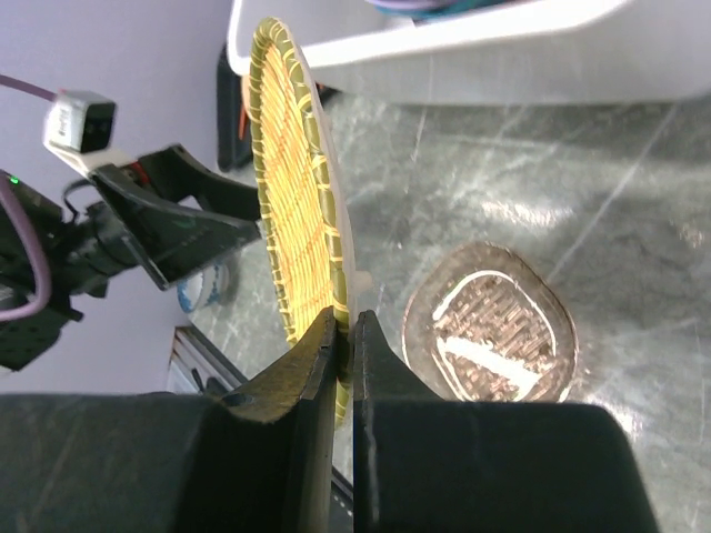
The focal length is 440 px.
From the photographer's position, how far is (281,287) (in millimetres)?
274

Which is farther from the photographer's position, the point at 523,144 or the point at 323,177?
the point at 523,144

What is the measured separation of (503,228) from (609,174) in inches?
3.32

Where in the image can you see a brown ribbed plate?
[494,328]

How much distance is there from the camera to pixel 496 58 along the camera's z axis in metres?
0.222

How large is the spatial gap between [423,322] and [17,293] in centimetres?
34.6

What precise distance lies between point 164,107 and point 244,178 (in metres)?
0.221

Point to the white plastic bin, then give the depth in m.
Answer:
(467,61), 0.235 m

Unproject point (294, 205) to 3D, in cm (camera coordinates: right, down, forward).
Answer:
(-3.5, -2.9, 21.9)

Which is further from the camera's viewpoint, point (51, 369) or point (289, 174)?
point (51, 369)

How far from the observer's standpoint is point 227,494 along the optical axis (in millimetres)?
39

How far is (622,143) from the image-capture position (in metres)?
0.287

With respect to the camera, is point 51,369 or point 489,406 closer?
point 489,406

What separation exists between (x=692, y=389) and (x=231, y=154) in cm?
67.0

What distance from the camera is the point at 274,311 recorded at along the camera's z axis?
1.973ft

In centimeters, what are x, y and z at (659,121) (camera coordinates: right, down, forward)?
(18.6, -9.0, 27.2)

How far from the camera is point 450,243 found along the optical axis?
1.277 feet

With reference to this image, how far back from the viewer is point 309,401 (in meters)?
0.072

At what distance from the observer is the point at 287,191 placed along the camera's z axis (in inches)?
9.03
